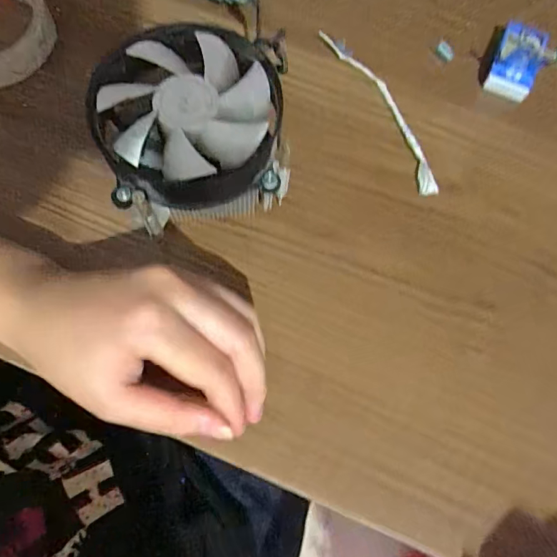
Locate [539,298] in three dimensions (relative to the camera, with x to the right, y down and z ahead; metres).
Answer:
(0.154, 0.012, 0.265)

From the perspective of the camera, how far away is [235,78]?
0.738 ft

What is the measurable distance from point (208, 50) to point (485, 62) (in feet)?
0.681

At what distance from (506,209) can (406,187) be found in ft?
0.207

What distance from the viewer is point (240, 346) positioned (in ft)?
0.676

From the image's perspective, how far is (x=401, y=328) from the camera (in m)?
0.259

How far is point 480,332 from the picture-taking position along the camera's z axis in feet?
0.849

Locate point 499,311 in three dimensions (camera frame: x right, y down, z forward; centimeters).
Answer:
(12.8, 1.9, 26.1)

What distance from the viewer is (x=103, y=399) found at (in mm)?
197

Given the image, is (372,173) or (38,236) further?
(372,173)

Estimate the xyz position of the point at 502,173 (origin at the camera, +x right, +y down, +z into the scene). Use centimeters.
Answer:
(14.7, -6.9, 29.3)

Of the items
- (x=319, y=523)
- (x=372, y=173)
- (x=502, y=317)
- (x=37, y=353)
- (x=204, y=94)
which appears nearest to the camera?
(x=37, y=353)

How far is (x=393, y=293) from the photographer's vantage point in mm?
263

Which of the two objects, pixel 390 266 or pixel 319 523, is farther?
pixel 319 523

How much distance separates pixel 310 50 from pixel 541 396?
267 millimetres

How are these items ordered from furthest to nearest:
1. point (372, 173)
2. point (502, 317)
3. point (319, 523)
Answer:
1. point (319, 523)
2. point (372, 173)
3. point (502, 317)

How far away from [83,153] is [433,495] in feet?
0.924

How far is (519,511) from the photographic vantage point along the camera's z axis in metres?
0.232

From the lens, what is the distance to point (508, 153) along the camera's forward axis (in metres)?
0.300

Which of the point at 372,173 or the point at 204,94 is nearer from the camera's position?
the point at 204,94

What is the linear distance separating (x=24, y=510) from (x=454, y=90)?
0.363 meters

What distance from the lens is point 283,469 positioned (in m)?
0.232

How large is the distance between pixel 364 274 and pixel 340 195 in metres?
0.054
